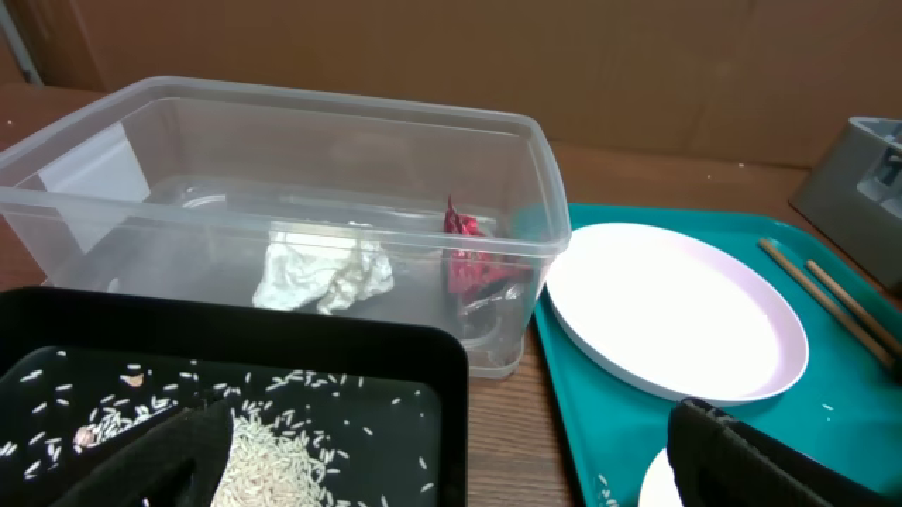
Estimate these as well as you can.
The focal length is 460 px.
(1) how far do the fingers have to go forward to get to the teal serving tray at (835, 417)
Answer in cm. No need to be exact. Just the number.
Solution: 15
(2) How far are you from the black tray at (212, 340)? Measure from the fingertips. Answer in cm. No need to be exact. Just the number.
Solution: 22
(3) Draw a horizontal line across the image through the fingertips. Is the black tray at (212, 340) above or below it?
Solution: above
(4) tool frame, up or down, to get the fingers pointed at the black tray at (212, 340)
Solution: down
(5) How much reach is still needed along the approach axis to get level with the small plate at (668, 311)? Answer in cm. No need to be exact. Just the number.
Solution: 23
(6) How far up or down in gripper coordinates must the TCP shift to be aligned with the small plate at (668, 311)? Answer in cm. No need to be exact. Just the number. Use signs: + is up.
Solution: -12
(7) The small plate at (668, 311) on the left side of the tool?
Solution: no
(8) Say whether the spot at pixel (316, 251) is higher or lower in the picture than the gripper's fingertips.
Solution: higher
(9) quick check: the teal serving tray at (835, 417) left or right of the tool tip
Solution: right
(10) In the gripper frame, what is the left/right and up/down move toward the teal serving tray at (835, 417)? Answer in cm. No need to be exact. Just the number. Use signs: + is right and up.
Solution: (25, -15)
